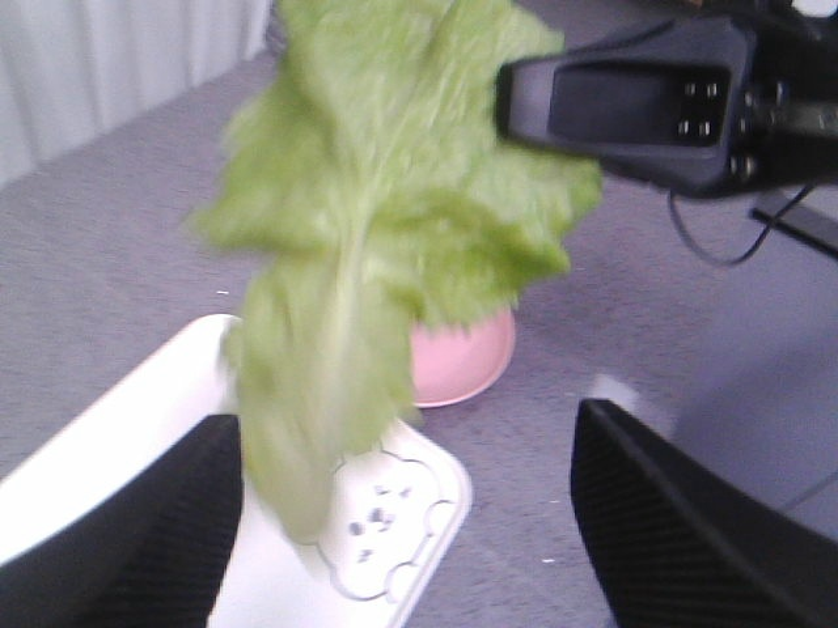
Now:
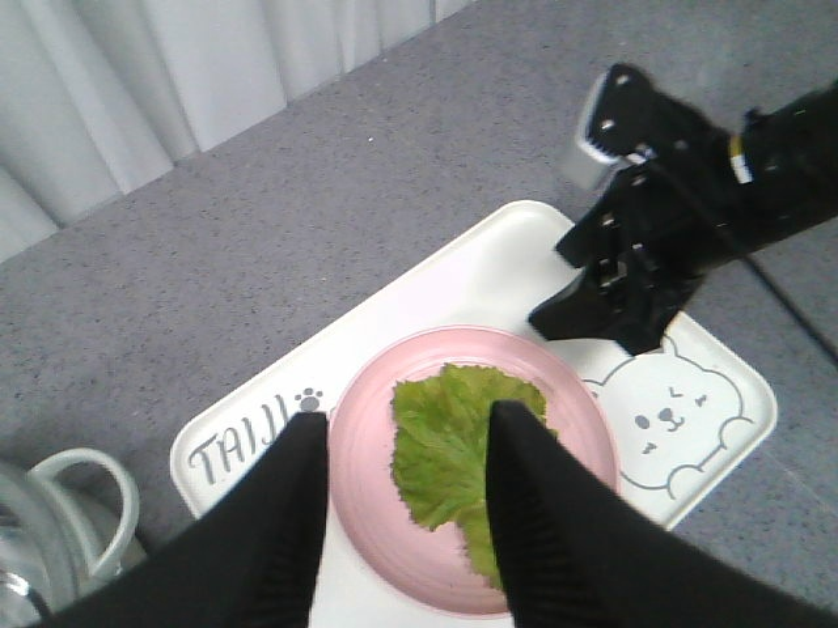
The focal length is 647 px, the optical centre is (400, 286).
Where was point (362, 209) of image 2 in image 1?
[24, 350]
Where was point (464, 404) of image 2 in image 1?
hidden
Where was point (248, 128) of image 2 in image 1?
out of view
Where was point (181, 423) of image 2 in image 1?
out of view
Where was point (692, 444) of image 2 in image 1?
[395, 541]
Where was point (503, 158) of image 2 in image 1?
[190, 275]
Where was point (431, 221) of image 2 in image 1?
[112, 352]
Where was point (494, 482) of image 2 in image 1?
on the gripper
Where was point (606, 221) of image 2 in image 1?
hidden
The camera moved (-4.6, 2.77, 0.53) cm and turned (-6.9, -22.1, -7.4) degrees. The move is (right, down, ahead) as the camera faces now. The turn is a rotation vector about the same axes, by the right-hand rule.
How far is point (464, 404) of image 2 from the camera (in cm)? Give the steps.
In image 1: hidden, so can't triangulate
Estimated depth: about 46.0 cm
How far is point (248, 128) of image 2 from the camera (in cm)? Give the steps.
In image 1: out of view, so can't triangulate
Estimated depth: about 65.9 cm
